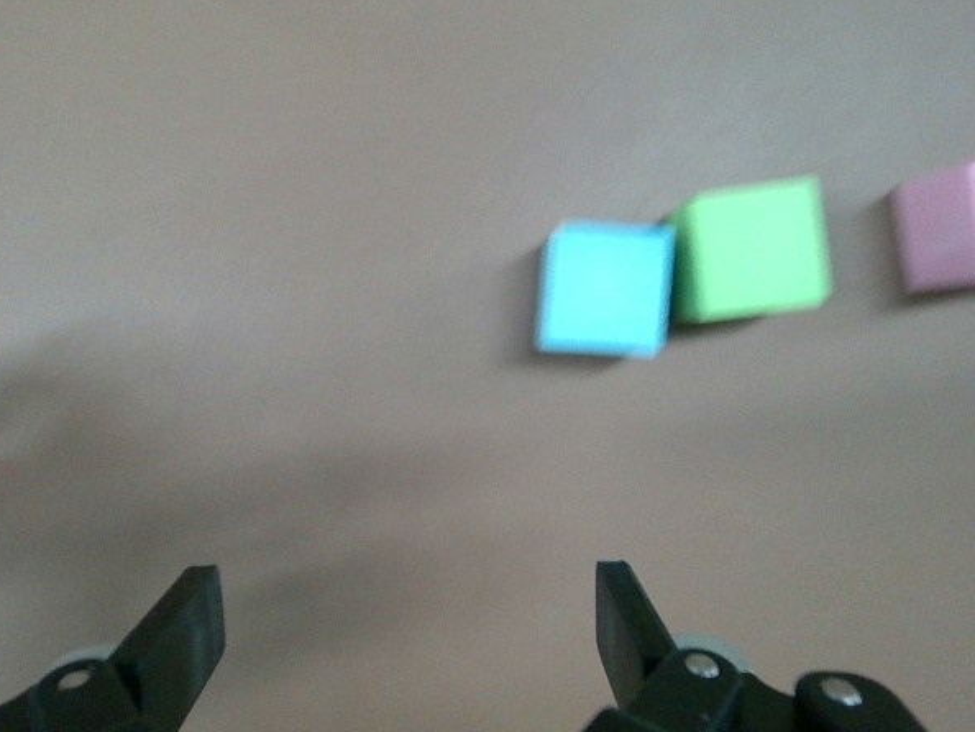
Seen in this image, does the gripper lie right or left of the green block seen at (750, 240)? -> left
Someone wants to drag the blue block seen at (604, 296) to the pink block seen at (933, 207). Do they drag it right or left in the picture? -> right
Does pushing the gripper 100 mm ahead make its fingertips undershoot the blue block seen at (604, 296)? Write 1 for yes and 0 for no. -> 1
